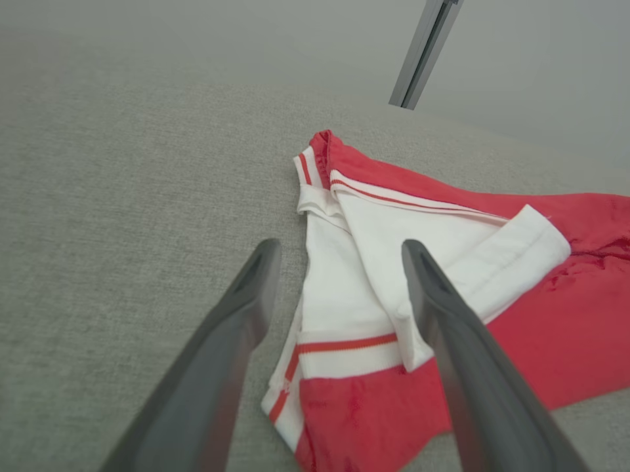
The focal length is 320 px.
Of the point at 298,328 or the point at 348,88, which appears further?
the point at 348,88

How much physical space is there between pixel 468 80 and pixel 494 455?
30.56 inches

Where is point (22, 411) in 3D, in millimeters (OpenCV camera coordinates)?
(-99, 60, 116)

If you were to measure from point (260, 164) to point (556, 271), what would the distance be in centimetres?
21.5

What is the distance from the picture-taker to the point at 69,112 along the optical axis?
0.228 meters

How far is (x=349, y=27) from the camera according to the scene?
0.591 m

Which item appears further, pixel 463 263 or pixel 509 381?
pixel 463 263

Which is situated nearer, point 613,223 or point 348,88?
point 613,223

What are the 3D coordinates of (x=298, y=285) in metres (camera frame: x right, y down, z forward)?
(-0.008, 0.025, 0.167)

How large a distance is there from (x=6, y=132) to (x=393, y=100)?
2.121 feet

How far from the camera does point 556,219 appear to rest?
21.1cm

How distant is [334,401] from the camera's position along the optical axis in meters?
0.127

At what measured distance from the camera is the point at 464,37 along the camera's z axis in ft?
1.961

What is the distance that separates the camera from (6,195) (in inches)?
6.72

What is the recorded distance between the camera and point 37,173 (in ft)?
0.602

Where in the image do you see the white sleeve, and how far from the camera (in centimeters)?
(392,261), 17.5 centimeters

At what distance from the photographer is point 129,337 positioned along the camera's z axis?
13.8cm

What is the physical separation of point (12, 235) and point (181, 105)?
152 mm
